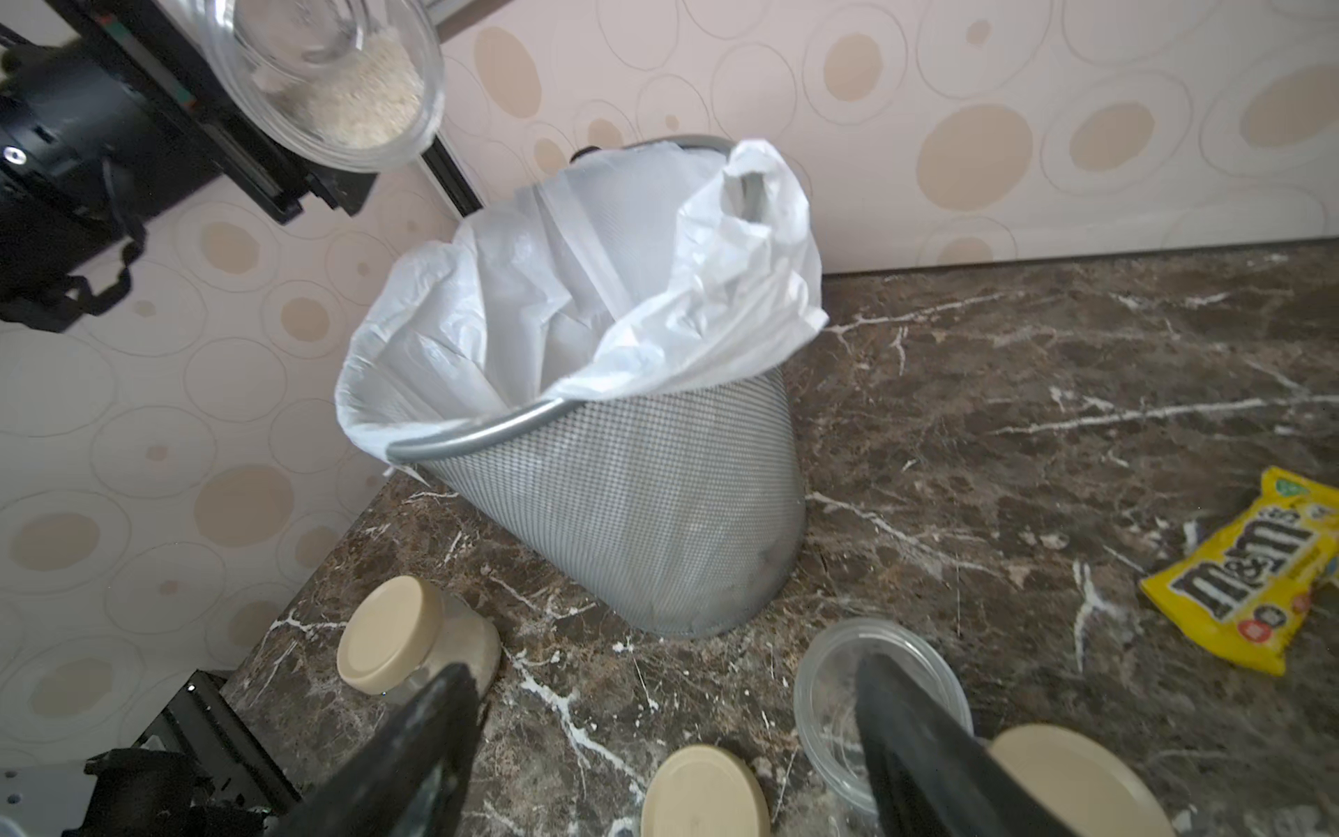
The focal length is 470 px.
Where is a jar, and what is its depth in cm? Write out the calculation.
Location: (411, 632)
Endpoints: (352, 615), (489, 684)
Size in pixels = sqrt((489 - 352)**2 + (684 - 615)**2) = 153 px
True size ~ 12.8 cm
Distance from the camera = focal length * true size / size in pixels = 470 * 12.8 / 153 = 39.3 cm
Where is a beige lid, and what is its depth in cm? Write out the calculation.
Location: (704, 794)
Endpoints: (647, 790), (760, 790)
Size in pixels = 760 - 647 = 113 px
True size ~ 7.6 cm
Distance from the camera = focal length * true size / size in pixels = 470 * 7.6 / 113 = 31.6 cm
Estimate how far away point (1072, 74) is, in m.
0.42
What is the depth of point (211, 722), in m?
0.54
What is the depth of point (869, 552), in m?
0.38
